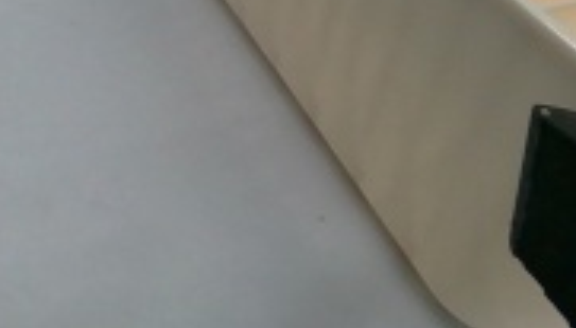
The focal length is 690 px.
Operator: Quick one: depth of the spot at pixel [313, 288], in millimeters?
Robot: I'd say 221 millimeters.
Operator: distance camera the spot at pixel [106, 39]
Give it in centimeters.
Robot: Depth: 27.5 centimeters.
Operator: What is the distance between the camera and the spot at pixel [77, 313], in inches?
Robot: Depth: 7.9 inches.
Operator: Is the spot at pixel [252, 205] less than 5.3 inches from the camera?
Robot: no
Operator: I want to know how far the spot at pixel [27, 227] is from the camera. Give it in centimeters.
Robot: The spot at pixel [27, 227] sits about 21.6 centimeters away.
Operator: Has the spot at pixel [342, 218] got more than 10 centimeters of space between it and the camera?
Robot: yes
